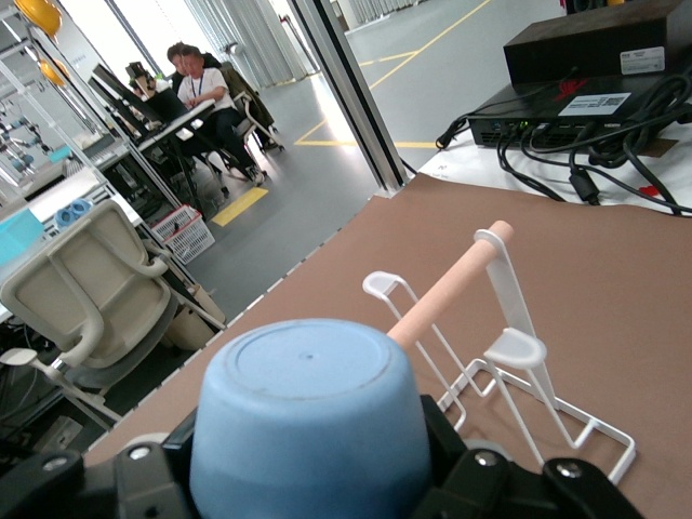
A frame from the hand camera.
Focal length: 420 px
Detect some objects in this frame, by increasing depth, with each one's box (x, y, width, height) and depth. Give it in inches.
1. white wire cup rack: [362, 222, 274, 262], 7.4 in
2. black cable: [623, 139, 58, 76], 15.8 in
3. black cable: [568, 123, 32, 82], 19.3 in
4. black cable: [496, 130, 69, 72], 25.6 in
5. beige office chair: [0, 201, 224, 228], 51.6 in
6. light blue box: [0, 209, 44, 56], 67.6 in
7. white plastic basket: [152, 204, 63, 60], 121.2 in

